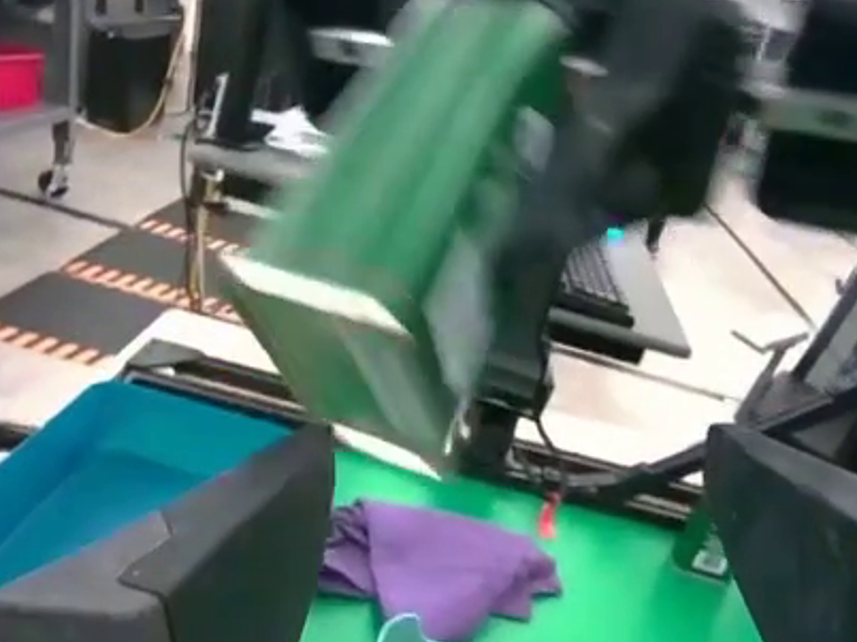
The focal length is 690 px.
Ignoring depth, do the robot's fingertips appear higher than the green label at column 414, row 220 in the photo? No.
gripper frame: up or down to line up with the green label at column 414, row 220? Up.
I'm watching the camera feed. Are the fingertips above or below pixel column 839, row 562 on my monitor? Above.
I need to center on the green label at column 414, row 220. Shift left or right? Left.
